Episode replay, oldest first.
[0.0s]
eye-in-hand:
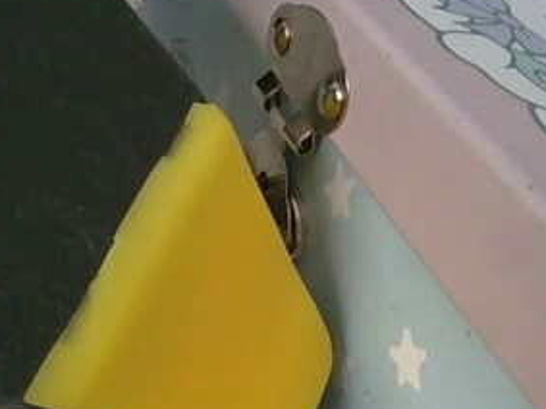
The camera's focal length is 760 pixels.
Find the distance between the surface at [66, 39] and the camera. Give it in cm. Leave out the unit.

7.5

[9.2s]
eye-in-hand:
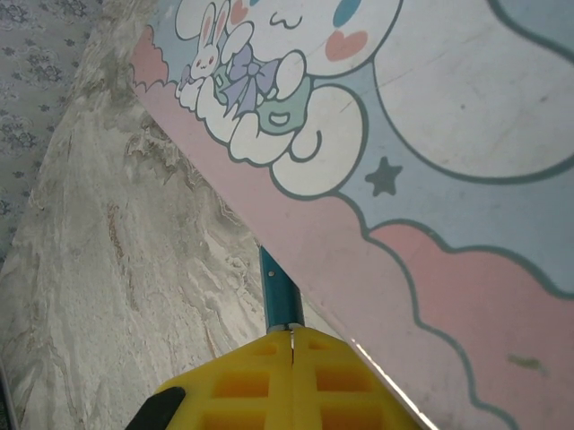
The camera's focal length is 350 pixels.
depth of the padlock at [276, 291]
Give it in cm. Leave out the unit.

9.3

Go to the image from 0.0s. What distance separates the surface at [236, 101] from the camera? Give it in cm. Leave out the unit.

12.7

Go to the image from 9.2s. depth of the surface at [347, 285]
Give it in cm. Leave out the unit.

5.2

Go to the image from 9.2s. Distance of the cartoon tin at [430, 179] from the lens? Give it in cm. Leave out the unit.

4.7

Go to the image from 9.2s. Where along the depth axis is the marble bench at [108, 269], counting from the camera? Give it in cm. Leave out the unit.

28.0

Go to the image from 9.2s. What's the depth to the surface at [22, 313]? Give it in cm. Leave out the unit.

39.8

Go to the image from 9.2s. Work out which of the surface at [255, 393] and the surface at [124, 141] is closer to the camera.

surface at [255, 393]

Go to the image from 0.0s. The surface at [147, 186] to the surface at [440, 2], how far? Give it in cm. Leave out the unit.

5.7

